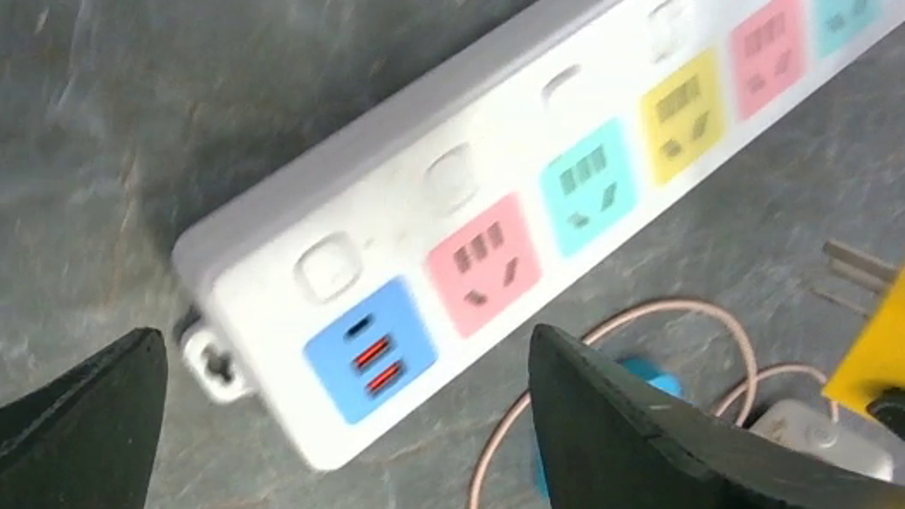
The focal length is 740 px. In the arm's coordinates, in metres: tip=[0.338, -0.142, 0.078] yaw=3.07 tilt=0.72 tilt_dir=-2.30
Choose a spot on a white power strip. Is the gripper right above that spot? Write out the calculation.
White power strip: pixel (365, 271)
Going straight down, the gripper lands at: (270, 283)
Offset right in the image: about 0.027 m
Offset up in the image: about -0.002 m
Image right, in the arm's axes = (cos(yaw), sin(yaw)) = (cos(3.07), sin(3.07)) = (-0.997, 0.072)
Image up, in the arm's axes = (-sin(yaw), cos(yaw)) = (-0.072, -0.997)
Move = offset right * image right + offset up * image up = 0.027 * (-0.997, 0.072) + (-0.002) * (-0.072, -0.997) = (-0.027, 0.004) m
Goal = tip + move = (0.338, -0.142) + (-0.027, 0.004) = (0.311, -0.138) m
Length of the move = sqrt((-0.027)^2 + 0.004^2) = 0.027 m
Lined up (within 0.02 m)? 0.027 >= 0.02, so no
